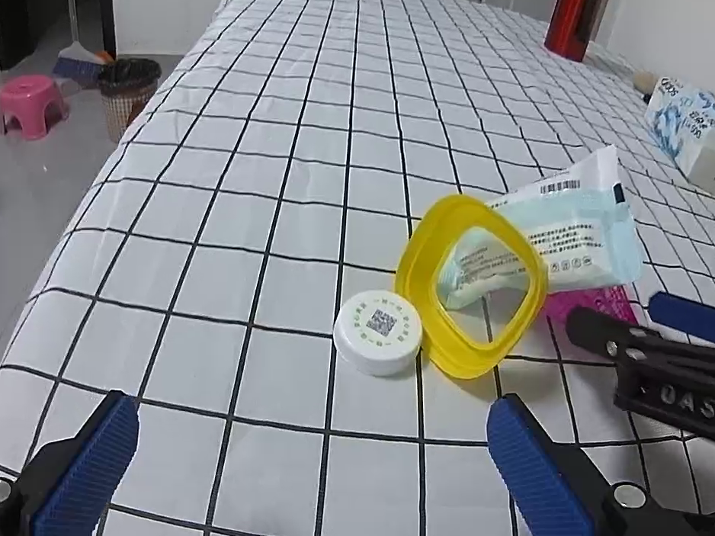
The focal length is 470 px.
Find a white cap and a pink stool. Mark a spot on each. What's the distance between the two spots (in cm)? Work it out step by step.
White cap: at (379, 331), depth ≈ 19.8 cm
Pink stool: at (27, 97), depth ≈ 149.5 cm
Gap across the image ≈ 134.3 cm
Depth gap = 149.5 − 19.8 = 129.7 cm
Straight-line distance = √(gap across the image² + depth gap²) = √(134.3² + 129.7²) = 186.7 cm
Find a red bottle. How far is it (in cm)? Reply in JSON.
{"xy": [578, 8], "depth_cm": 56.3}
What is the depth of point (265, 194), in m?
0.276
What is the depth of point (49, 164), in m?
1.497
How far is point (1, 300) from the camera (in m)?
1.066
